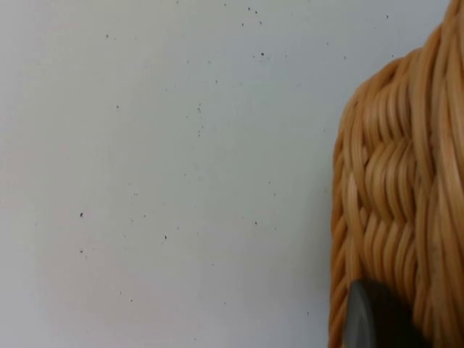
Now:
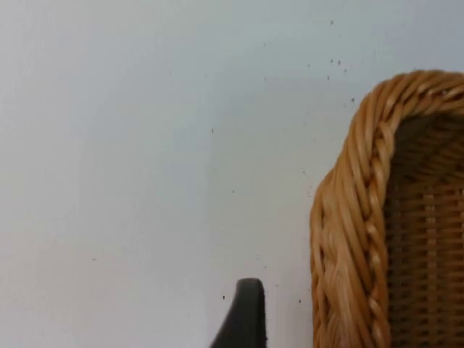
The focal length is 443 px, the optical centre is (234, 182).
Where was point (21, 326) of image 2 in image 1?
out of view
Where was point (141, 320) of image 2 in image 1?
out of view
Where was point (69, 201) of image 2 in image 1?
out of view
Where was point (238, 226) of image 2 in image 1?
[107, 142]
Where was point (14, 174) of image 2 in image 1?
out of view
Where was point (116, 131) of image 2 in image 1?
out of view
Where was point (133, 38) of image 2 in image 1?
out of view
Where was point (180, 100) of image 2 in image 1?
out of view
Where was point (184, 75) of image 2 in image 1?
out of view
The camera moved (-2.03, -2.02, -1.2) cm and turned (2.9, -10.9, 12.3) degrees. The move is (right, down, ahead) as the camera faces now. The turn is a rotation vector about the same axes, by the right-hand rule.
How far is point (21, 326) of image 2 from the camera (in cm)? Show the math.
Same point in image 1: out of view, so can't triangulate
Depth by eye ≈ 17.2 cm
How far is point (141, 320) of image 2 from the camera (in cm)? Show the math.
Same point in image 1: out of view, so can't triangulate
Depth by eye ≈ 18.9 cm
